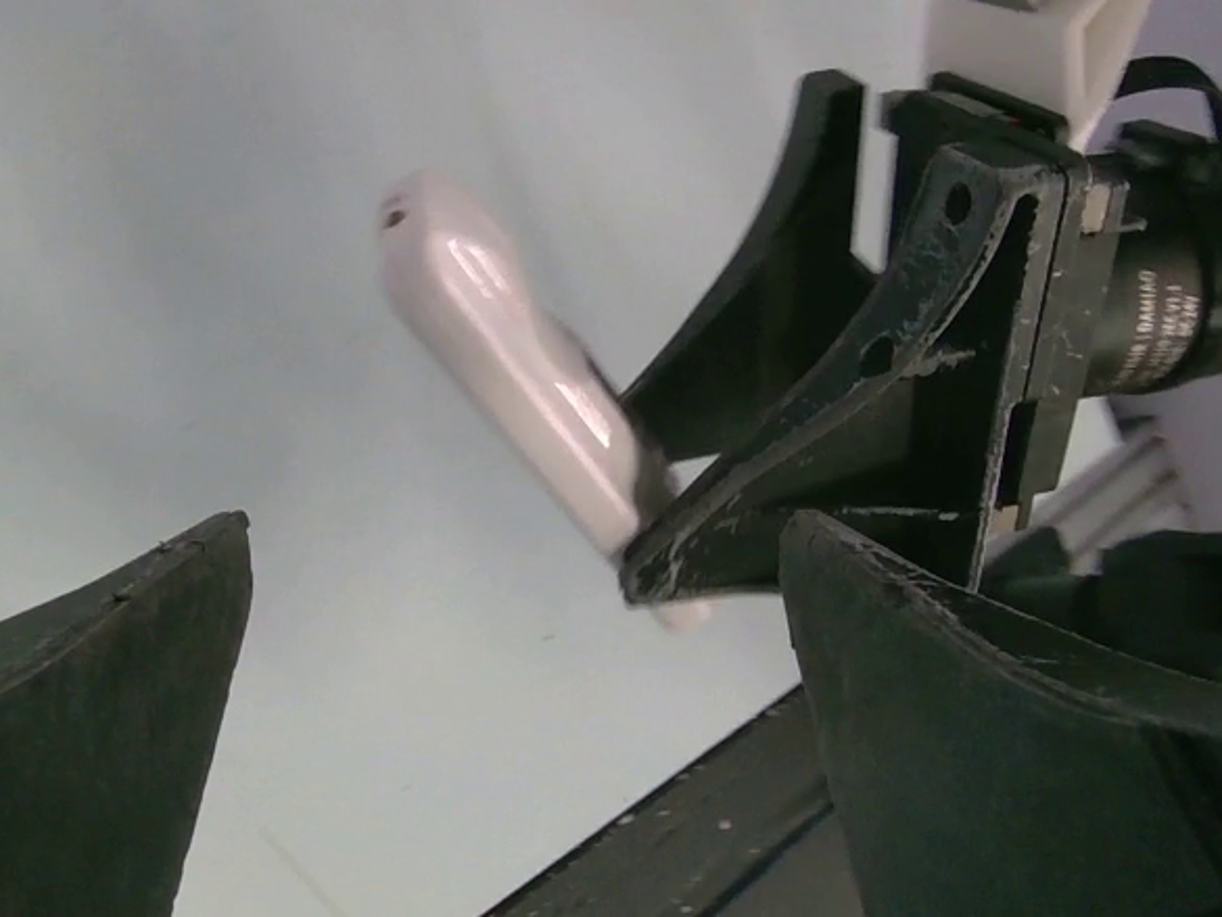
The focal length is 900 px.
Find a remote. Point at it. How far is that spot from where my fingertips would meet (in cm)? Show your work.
Where the fingertips would meet: pixel (515, 532), depth: about 14.9 cm
Remote: pixel (512, 364), depth: about 18.2 cm
Ahead = object depth - fingertip depth = 18.2 - 14.9 = 3.3 cm
Right of the fingertips: about -0.1 cm
Down from the fingertips: about -3.0 cm
Total distance = sqrt(ahead^2 + right^2 + down^2) = sqrt(3.3^2 + (-0.1)^2 + (-3.0)^2) = 4.5 cm
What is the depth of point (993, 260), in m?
0.171
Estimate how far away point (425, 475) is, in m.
0.384
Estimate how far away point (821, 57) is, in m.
0.608
